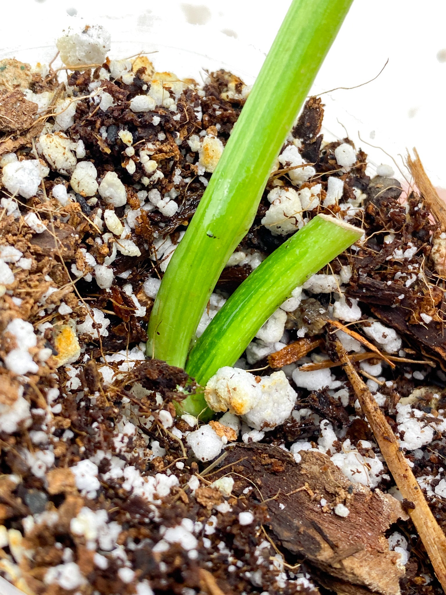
### Give me the width of the green stem @ (267, 293), please. Measure in centimeters. Format: JSON
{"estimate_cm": 0.5}

### Please, the length of the green stem @ (267, 293) in centimeters? Format: JSON
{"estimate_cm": 3.0}

### From the image, estimate how long the white perlite pebble @ (251, 397) really is. Measure in centimeters. Format: JSON
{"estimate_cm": 1.1}

### How far is the white perlite pebble @ (251, 397) from the green stem @ (267, 293) in centimeters? Format: JSON
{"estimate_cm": 1.3}

